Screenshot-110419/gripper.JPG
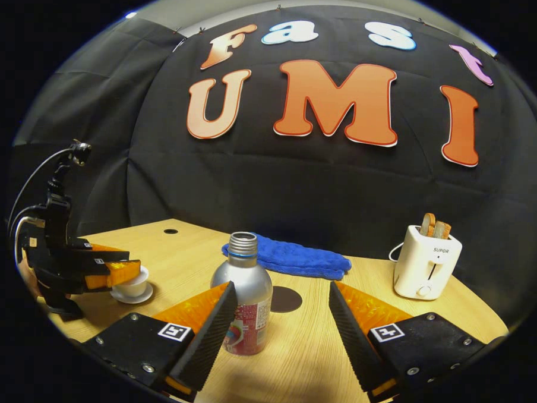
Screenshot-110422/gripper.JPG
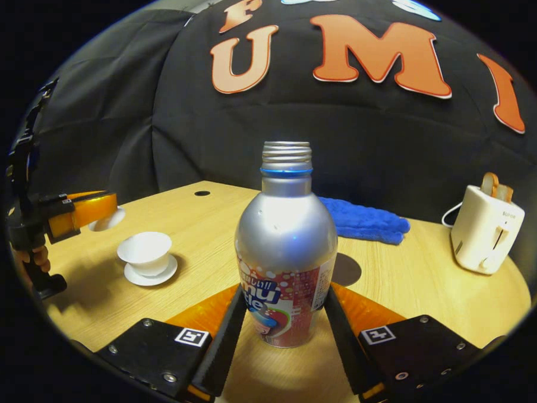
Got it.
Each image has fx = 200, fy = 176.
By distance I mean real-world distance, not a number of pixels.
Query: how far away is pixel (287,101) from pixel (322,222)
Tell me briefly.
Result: The distance from pixel (322,222) to pixel (287,101) is 516 mm.
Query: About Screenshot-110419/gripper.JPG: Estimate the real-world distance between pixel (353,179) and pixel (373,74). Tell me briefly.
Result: The distance separating pixel (353,179) and pixel (373,74) is roughly 381 mm.
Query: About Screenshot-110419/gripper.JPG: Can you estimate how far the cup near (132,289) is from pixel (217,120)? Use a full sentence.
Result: The vector from pixel (217,120) to the cup near (132,289) has a length of 629 mm.
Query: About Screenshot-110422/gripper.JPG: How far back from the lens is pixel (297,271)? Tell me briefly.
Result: The distance from the camera to pixel (297,271) is 87 mm.
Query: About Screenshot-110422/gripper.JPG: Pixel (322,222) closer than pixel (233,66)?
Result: yes
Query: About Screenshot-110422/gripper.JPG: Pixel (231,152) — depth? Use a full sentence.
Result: From where the picture was taken, pixel (231,152) is about 665 mm away.
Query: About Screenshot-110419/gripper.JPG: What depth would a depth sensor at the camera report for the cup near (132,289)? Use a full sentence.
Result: The camera is separated from the cup near (132,289) by 218 mm.
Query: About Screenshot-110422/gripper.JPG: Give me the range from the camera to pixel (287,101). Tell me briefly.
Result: The picture puts pixel (287,101) at a depth of 480 mm.
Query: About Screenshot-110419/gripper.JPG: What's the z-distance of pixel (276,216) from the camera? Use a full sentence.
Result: Seen from the camera, pixel (276,216) lies at a depth of 594 mm.
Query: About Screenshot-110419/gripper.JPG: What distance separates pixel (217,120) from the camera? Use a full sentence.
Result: Relative to the camera, pixel (217,120) sits at a depth of 614 mm.
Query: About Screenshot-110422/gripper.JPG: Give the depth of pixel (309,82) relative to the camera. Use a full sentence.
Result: Relative to the camera, pixel (309,82) sits at a depth of 423 mm.
